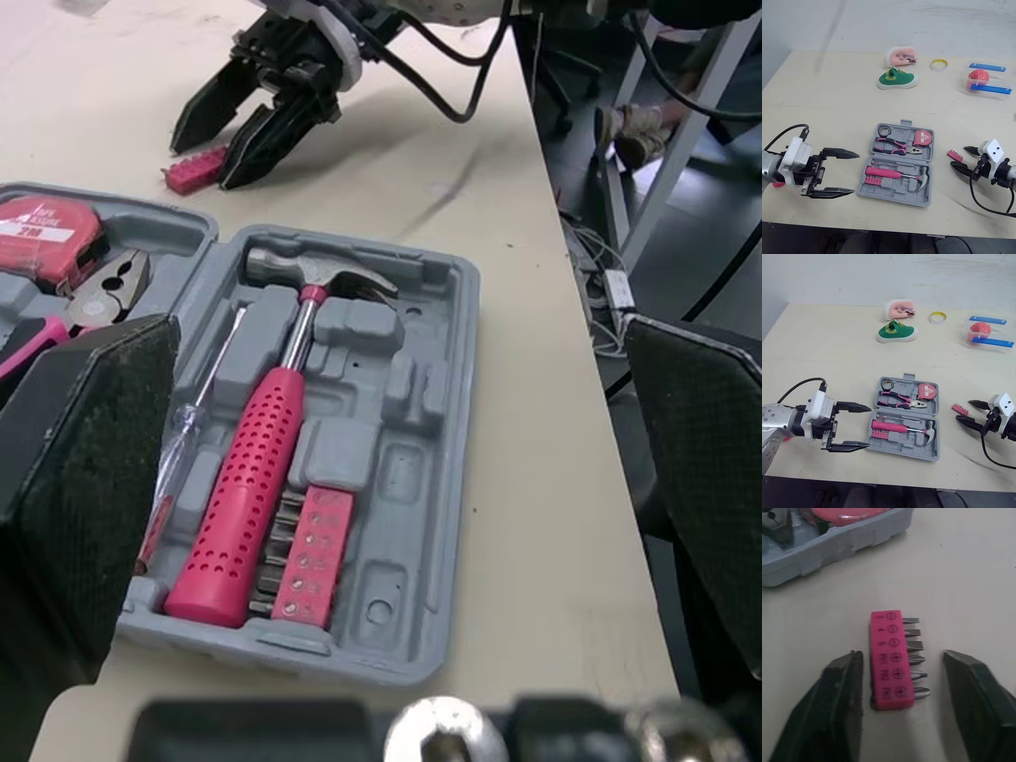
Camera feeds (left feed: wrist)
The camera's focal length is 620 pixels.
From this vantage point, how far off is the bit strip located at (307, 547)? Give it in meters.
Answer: approx. 0.190 meters
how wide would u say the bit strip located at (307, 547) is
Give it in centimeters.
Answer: approx. 1.6 centimeters
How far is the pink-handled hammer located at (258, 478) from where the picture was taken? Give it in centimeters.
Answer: approx. 20.4 centimeters
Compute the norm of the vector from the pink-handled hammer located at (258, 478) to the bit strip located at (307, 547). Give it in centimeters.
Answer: approx. 2.9 centimeters
